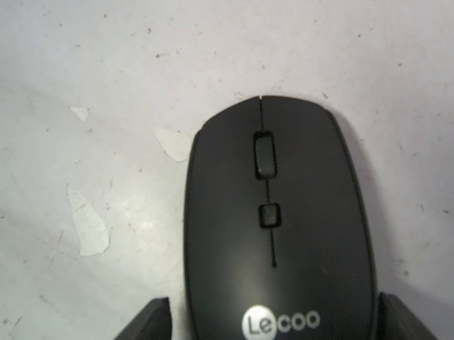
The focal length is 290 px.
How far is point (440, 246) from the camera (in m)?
0.105
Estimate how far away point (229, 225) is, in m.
0.087
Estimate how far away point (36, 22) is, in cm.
14.0
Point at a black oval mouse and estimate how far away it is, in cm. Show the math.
Location: (281, 287)
Edges: (184, 263), (370, 246)
Apparent span = sqrt((370 - 184)^2 + (263 - 246)^2) = 187 px
True span ≈ 5.5 cm
Depth = focal length * true span / apparent span = 290 * 5.5 / 187 = 8.5 cm
